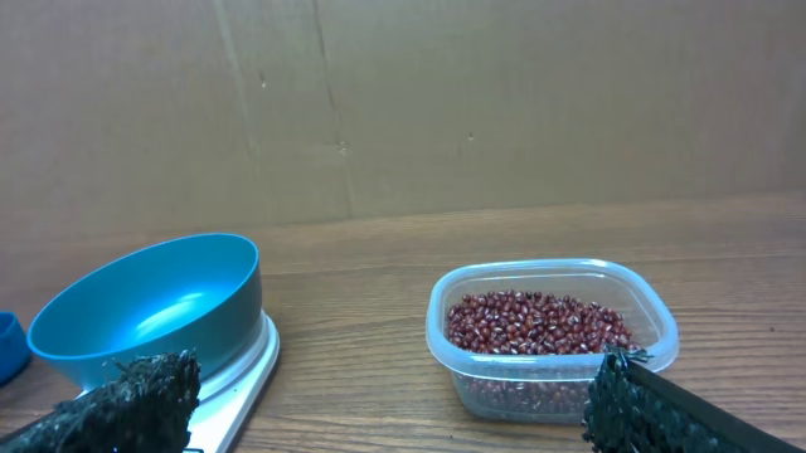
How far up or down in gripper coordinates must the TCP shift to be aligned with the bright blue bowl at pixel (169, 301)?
Down: 16.3 centimetres
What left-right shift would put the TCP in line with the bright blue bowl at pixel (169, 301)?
Left: 22.7 centimetres
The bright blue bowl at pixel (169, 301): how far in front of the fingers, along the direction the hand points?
Approx. 25.7 centimetres
